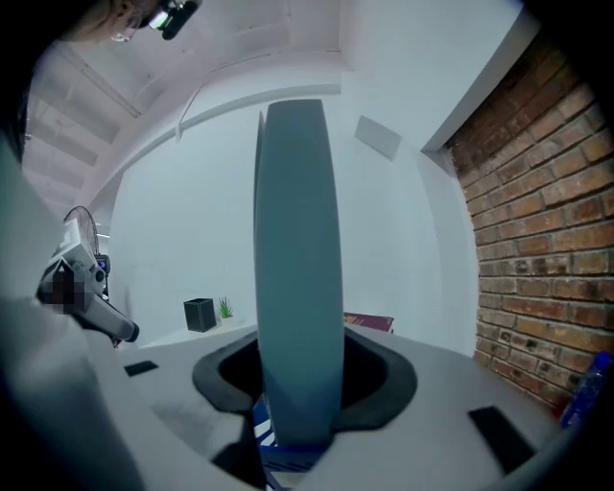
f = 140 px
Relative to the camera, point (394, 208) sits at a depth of 537 mm.
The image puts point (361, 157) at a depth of 584 mm.
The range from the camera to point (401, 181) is 531 mm.
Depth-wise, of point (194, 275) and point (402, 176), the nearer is point (402, 176).
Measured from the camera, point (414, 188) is 461 mm away.
